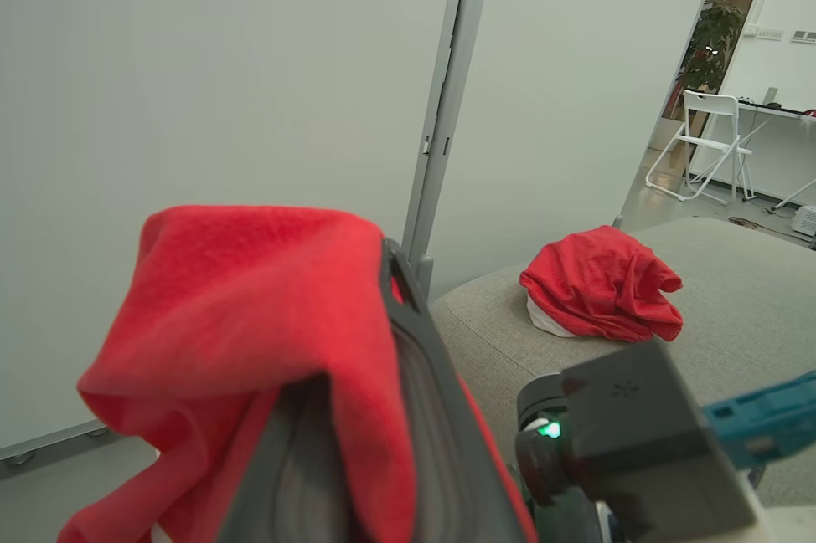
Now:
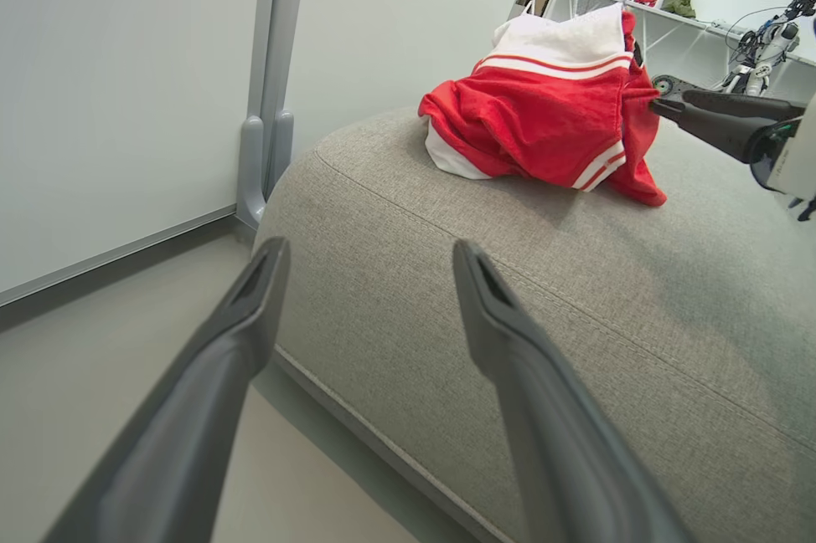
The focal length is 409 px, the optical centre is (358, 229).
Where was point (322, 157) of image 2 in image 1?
[450, 309]
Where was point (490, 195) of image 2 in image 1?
[573, 351]
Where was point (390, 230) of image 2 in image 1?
[494, 370]
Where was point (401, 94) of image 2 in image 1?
[530, 235]
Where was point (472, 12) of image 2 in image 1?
[600, 161]
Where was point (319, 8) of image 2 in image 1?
[457, 183]
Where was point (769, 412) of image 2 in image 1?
out of view
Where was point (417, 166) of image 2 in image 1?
[518, 322]
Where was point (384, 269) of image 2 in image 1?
[489, 398]
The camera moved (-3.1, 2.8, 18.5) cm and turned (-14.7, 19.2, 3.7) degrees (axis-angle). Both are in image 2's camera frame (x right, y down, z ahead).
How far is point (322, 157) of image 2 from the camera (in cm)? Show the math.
In image 1: (450, 309)
Lens distortion: small
With the camera's turn undone = (450, 309) rotated by (14.7, -19.2, -3.7) degrees = (312, 200)
Shift in y = 200 - 157 = 43 px
Pixels from centre = 200 - 229 = -29 px
Depth = (focal length × move down - pixels from centre × move ahead) / shift = (409 × 2.8 - (-29) × 18.5) / 43 = (1145.2 - (-536.5)) / 43 = 1681.7 / 43 = 39.1 cm
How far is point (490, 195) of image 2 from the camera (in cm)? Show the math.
In image 1: (573, 351)
Lens distortion: small
With the camera's turn undone = (573, 351) rotated by (14.7, -19.2, -3.7) degrees = (418, 227)
Shift in x = 418 - 490 = -72 px
Pixels from centre = 418 - 358 = 60 px
Depth = (focal length × move right - pixels from centre × move ahead) / shift = (409 × (-3.1) - 60 × 18.5) / (-72) = (-1267.9 - 1110) / (-72) = -2377.9 / (-72) = 33.0 cm
